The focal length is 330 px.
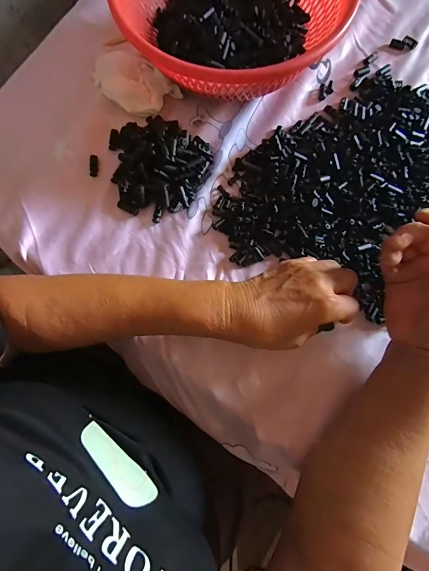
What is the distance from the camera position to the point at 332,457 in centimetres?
30.5

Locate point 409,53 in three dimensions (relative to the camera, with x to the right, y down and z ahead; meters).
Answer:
(0.250, -0.297, 0.421)

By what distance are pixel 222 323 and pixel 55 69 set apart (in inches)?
15.59

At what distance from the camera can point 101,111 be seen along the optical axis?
40.2 cm

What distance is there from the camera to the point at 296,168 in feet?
1.225

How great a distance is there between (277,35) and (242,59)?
0.059 metres

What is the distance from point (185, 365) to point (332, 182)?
258mm

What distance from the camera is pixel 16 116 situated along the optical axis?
15.81 inches

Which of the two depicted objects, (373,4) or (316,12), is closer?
(316,12)

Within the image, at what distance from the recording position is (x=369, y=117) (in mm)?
387

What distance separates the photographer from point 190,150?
37.7cm

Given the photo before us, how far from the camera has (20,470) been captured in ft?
0.629

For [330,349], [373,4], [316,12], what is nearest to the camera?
[330,349]

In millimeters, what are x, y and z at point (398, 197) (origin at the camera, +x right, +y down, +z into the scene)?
(204, -97, 364)

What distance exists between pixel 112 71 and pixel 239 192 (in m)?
0.219

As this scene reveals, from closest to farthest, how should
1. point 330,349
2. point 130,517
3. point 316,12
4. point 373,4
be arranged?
point 130,517 < point 330,349 < point 316,12 < point 373,4

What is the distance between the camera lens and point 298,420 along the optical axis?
1.093 feet

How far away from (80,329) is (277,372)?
194mm

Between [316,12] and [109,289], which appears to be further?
[316,12]

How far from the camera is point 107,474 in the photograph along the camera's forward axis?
0.244m

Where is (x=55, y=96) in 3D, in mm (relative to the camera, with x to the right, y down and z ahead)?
(-196, -234, 405)

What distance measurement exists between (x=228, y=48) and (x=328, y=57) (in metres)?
0.145

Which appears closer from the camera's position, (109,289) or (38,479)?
(38,479)
